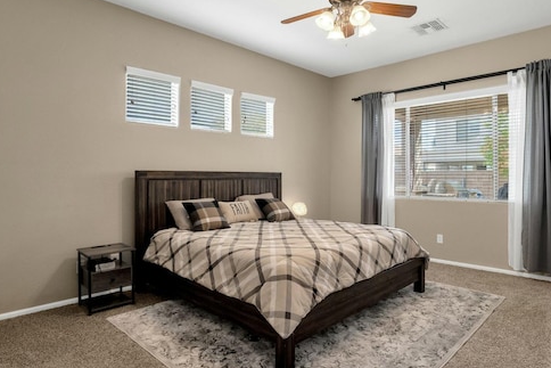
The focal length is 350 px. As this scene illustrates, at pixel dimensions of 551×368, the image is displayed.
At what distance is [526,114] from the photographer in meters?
3.98

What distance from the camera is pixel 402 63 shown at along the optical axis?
5188 mm

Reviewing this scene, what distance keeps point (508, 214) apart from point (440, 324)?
2.21m

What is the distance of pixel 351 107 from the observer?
586 cm

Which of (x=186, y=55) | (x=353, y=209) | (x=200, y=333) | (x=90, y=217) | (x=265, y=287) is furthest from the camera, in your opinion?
(x=353, y=209)

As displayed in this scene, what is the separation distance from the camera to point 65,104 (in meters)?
3.38

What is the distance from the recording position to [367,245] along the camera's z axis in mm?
3004

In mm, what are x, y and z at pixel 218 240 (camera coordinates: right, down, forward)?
(-496, 496, 3139)

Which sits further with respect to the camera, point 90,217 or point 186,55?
point 186,55

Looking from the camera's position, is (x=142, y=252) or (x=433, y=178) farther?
(x=433, y=178)

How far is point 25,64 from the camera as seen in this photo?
3174mm

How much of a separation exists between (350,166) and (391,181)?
811 millimetres

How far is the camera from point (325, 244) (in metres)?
2.90

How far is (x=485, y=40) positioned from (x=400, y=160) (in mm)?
1918

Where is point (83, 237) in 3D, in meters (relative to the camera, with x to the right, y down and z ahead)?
(-1.83, 0.51, 3.51)

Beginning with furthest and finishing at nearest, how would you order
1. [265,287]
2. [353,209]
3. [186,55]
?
1. [353,209]
2. [186,55]
3. [265,287]

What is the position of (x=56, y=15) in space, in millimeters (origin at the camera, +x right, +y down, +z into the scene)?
(-2005, -1552, 3322)

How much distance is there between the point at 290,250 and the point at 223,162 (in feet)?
7.36

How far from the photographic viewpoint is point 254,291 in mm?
2403

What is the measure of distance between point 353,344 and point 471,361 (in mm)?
765

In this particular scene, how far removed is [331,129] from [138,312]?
4.25 m

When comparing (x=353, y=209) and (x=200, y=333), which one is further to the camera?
(x=353, y=209)

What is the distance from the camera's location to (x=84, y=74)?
3.49m
